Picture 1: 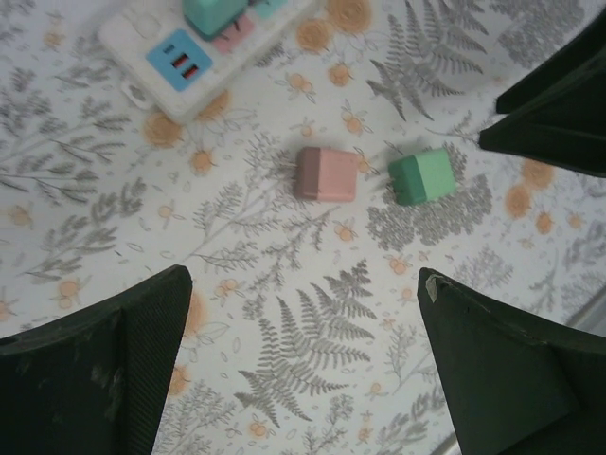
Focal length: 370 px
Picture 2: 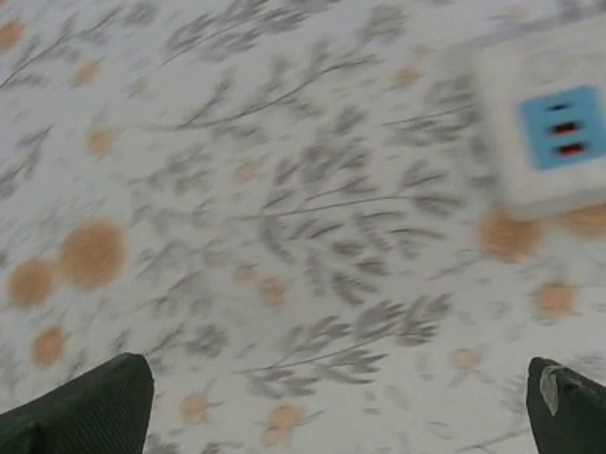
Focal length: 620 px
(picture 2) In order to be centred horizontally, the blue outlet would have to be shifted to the left.
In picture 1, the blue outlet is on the left.
